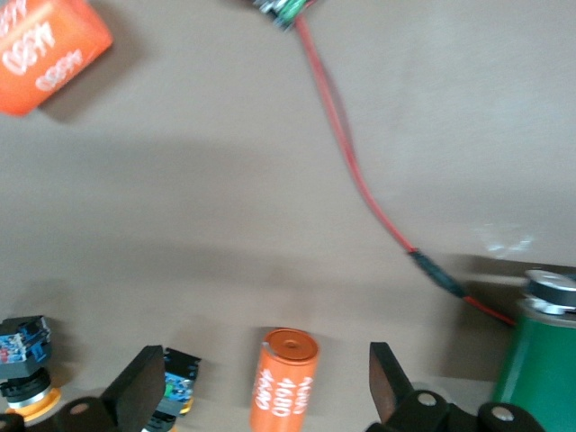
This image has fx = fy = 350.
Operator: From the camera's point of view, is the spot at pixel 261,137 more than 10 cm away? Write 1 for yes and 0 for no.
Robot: 1
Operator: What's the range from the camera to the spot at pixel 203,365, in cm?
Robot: I'd estimate 30.8 cm.
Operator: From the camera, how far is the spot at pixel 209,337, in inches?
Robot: The depth is 11.8 in.
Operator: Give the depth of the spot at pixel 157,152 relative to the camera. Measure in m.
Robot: That's 0.259 m.
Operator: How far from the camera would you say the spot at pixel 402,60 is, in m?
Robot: Maybe 0.243 m.
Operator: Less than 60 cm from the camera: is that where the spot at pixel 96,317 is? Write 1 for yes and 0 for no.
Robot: 1
